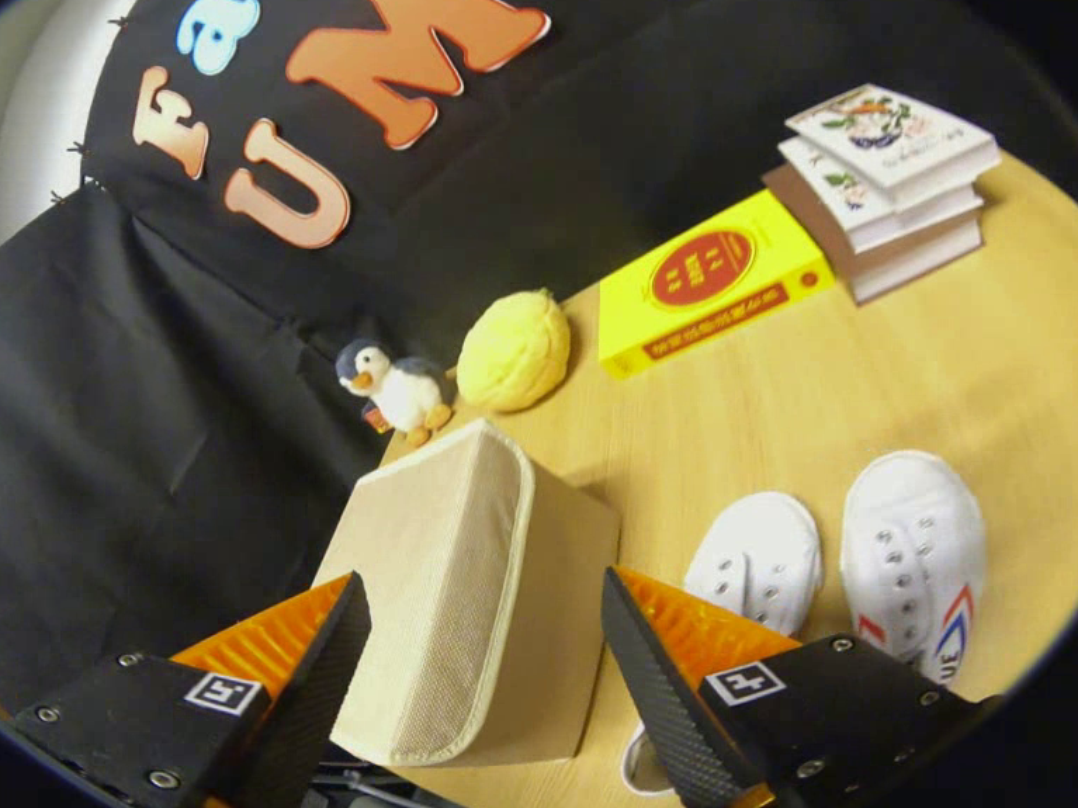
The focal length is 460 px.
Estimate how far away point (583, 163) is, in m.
0.602
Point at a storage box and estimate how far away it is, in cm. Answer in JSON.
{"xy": [474, 543], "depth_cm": 24.5}
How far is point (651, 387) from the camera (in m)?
0.445
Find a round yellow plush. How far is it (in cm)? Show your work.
Position in the image: (517, 339)
Edge pixels: (461, 350), (569, 350)
Span in pixels = 569 - 461 = 108 px
Actual span: about 13.3 cm
Depth = focal length * actual span / span in pixels = 460 * 13.3 / 108 = 56.6 cm
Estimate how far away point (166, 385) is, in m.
0.915
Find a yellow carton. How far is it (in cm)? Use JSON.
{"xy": [742, 264], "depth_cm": 39.5}
